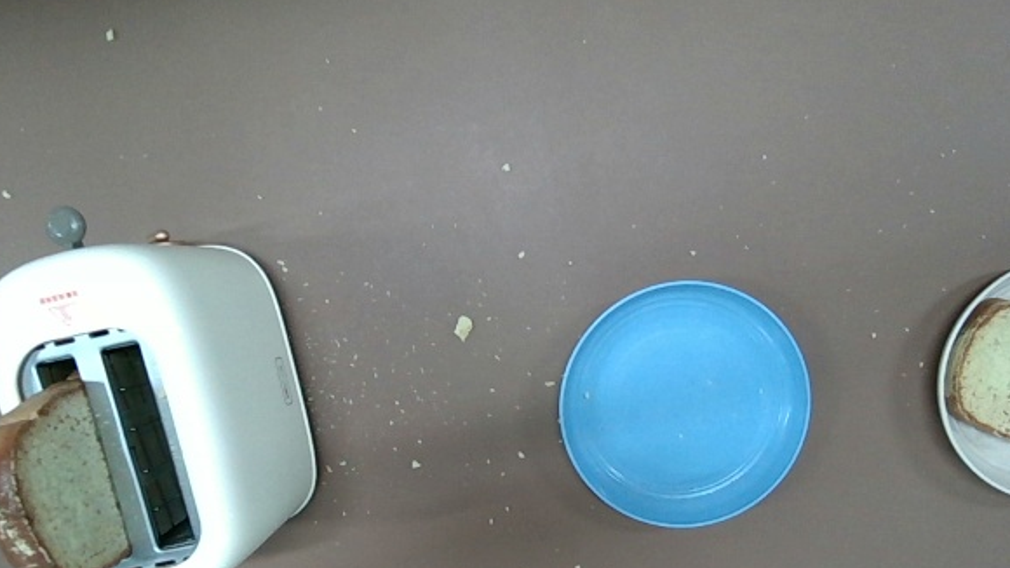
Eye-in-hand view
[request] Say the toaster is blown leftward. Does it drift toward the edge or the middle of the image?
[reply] The edge.
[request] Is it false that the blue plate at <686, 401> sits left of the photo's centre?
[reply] Yes.
